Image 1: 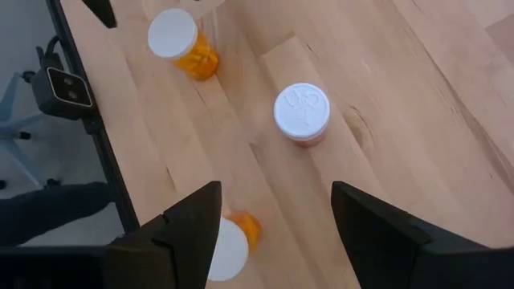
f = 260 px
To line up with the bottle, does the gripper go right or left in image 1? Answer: Left.
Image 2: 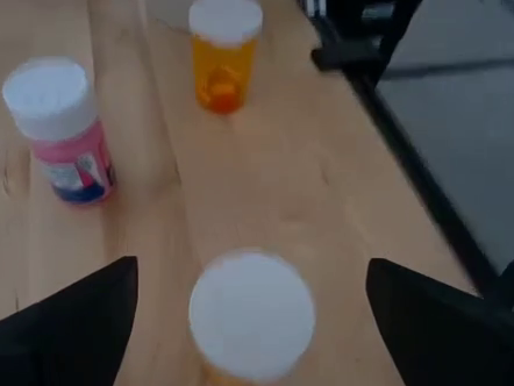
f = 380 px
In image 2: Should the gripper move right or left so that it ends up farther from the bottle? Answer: Right.
